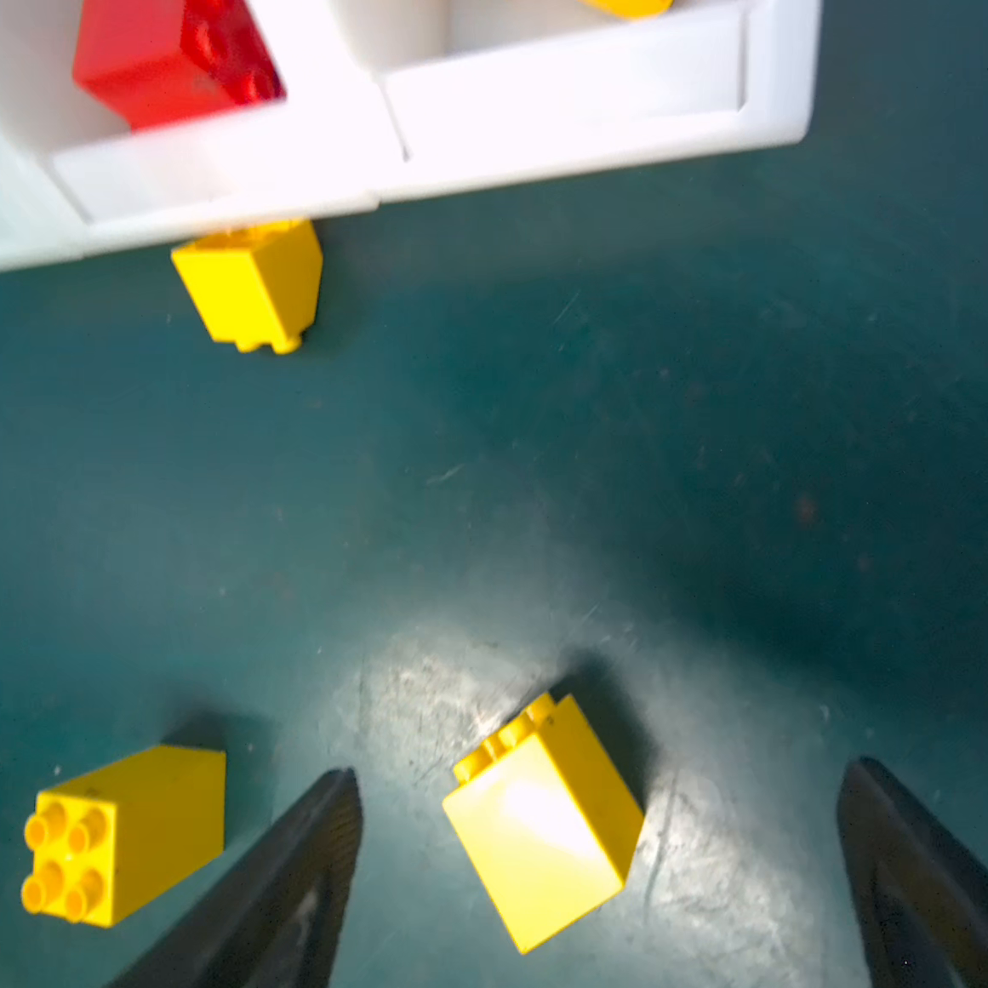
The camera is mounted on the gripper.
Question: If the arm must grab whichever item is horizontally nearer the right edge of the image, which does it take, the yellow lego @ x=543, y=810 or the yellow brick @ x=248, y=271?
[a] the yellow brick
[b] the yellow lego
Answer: b

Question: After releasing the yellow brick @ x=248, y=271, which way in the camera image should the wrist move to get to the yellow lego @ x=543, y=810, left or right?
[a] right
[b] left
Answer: a

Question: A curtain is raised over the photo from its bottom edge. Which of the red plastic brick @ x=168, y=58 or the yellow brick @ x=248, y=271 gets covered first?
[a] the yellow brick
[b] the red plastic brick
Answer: a

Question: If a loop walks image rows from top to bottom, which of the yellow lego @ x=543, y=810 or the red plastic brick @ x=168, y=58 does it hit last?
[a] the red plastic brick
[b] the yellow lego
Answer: b

